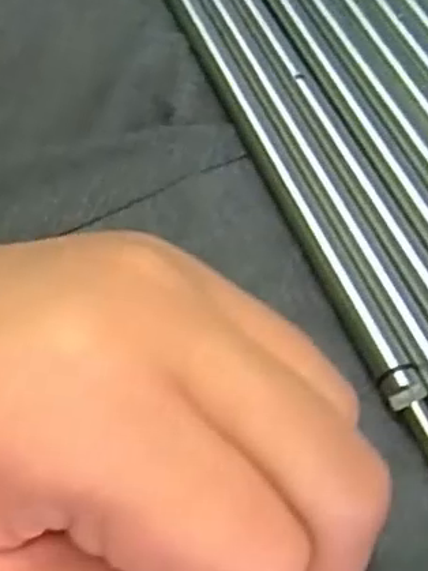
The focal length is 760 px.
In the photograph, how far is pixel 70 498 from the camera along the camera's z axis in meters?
0.094

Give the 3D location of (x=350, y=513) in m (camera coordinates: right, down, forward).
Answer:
(0.019, 0.032, 0.106)

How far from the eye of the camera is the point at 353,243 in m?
0.173

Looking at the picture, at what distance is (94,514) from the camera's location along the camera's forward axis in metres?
0.094

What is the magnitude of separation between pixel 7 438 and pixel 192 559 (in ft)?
0.093

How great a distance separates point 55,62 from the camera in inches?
8.74

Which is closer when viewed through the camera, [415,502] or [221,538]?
[221,538]

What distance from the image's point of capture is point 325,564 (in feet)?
0.359

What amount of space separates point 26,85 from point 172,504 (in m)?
0.159

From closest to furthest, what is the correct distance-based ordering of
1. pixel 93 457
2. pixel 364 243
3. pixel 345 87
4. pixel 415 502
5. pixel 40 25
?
1. pixel 93 457
2. pixel 415 502
3. pixel 364 243
4. pixel 345 87
5. pixel 40 25

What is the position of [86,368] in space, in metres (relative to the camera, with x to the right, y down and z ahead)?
(-0.016, 0.010, 0.094)

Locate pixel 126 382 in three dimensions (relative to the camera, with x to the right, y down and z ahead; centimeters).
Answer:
(-1.1, 1.2, 9.6)

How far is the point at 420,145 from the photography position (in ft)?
0.602

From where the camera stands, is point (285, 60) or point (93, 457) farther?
point (285, 60)

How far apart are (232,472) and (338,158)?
0.105m

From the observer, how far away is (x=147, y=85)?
0.211 m

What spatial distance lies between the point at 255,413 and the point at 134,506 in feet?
0.067

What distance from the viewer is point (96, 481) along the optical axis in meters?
0.092

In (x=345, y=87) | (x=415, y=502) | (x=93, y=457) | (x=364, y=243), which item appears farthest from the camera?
(x=345, y=87)

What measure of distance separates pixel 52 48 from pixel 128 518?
167 millimetres

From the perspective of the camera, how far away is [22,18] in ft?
0.765

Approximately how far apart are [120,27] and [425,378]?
0.137m
